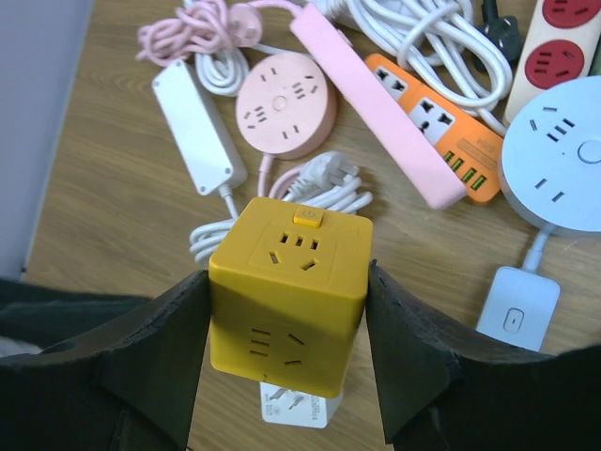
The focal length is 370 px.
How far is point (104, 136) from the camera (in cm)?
50.0
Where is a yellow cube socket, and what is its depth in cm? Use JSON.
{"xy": [288, 267], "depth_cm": 13.6}
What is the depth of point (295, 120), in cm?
35.4
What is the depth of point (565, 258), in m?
0.288
